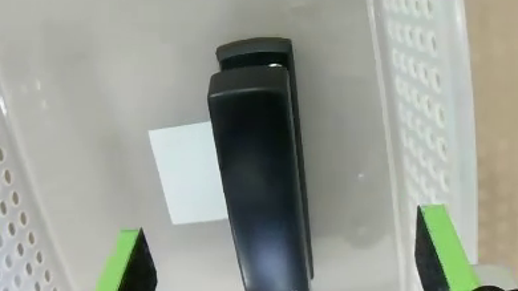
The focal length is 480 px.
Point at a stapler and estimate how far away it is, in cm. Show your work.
Position in the image: (260, 186)
Edges: (221, 179), (303, 171)
Span in the image = √((303 - 221)² + (179 - 171)²) = 82 px
Actual span ≈ 3.1 cm
Distance from the camera = focal length · actual span / span in the image = 480 · 3.1 / 82 = 18.1 cm
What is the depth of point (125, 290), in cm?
12.1
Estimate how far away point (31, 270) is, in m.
0.222
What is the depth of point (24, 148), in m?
0.228
